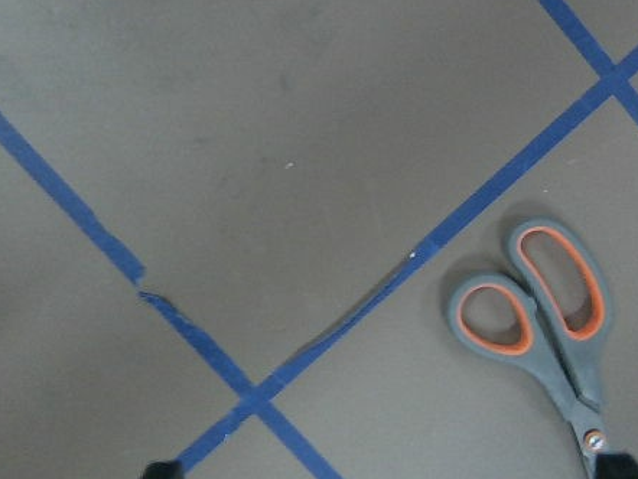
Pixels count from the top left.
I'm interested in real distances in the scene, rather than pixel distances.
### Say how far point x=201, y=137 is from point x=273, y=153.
Just about 3.5 centimetres.

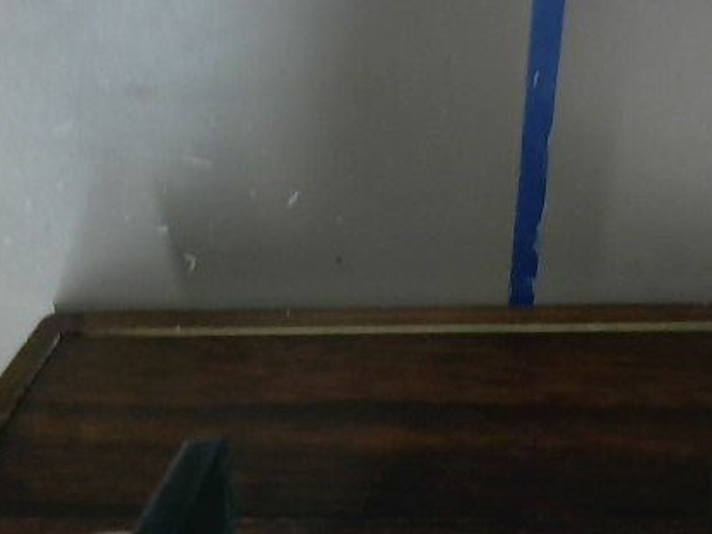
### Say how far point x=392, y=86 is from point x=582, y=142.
Just about 6.6 centimetres.

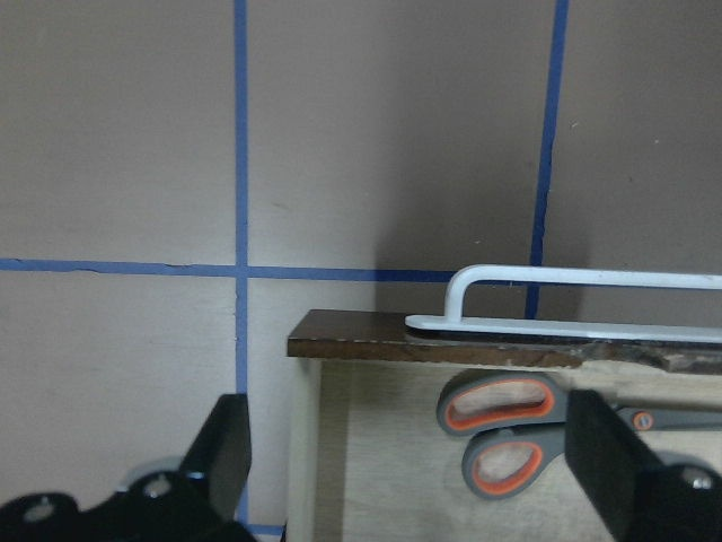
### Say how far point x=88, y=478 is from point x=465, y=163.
Just about 43.3 centimetres.

